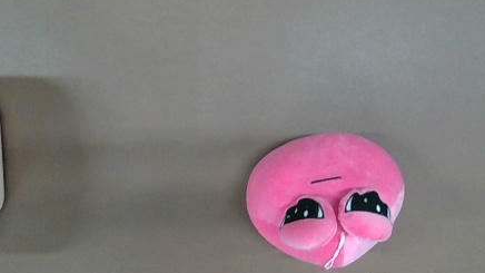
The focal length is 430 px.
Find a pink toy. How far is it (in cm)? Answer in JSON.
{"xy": [327, 191], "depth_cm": 46.5}
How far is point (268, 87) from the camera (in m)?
0.594
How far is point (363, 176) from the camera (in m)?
0.479
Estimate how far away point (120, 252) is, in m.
0.630
